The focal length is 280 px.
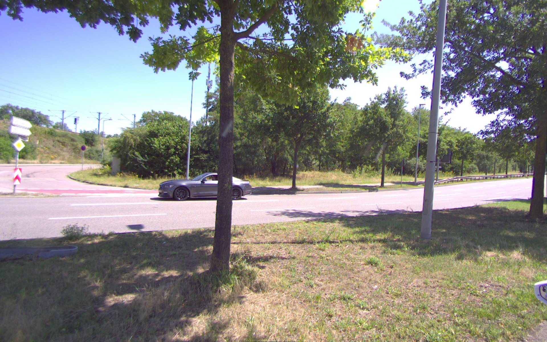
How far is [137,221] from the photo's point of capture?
24.3 feet

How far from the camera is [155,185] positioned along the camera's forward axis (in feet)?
68.5

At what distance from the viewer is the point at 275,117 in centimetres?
1923

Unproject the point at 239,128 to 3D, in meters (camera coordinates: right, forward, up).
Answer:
(-3.95, 30.37, 4.66)

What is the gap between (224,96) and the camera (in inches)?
130

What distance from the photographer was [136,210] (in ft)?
30.7

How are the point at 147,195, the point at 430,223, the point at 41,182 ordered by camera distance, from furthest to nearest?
1. the point at 41,182
2. the point at 147,195
3. the point at 430,223

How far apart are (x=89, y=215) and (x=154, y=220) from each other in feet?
6.87

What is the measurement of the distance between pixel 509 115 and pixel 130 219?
1349cm

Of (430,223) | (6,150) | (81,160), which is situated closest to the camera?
(430,223)

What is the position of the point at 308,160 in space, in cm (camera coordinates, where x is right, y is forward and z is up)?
(560, 4769, 206)

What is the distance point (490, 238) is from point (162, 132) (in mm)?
26381

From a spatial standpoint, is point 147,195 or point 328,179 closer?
point 147,195

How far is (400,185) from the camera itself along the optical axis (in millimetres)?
27206

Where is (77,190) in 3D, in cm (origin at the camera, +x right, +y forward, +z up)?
(-1105, 1566, -94)

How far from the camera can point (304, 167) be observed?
3965 centimetres

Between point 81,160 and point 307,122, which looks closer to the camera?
point 307,122

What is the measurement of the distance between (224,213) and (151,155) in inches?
780

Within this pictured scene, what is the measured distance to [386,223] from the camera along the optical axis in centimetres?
708

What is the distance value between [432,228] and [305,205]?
19.0 feet

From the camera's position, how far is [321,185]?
78.4ft

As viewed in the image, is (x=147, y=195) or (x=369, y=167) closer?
(x=147, y=195)

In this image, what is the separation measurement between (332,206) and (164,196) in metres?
8.28
